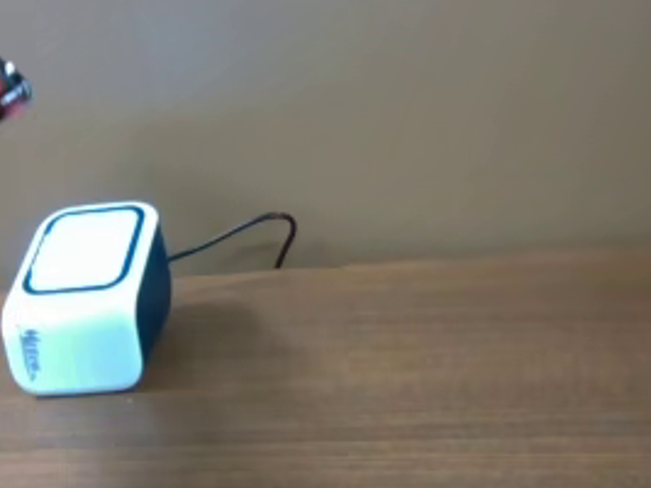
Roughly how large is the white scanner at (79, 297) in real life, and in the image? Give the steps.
Actual size ≈ 10.1 cm
Edge pixels: (8, 297), (169, 297)
Apparent size = 169 - 8 = 161 px
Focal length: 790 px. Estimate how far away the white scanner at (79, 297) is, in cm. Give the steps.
Distance = focal length × actual size / apparent size = 790 × 10.1 / 161 = 49.6 cm
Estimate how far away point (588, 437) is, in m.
0.41
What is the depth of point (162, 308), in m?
0.54
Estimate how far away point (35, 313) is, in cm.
49.4
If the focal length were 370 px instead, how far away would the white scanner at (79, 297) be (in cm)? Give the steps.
Distance = focal length × actual size / apparent size = 370 × 10.1 / 161 = 23.2 cm
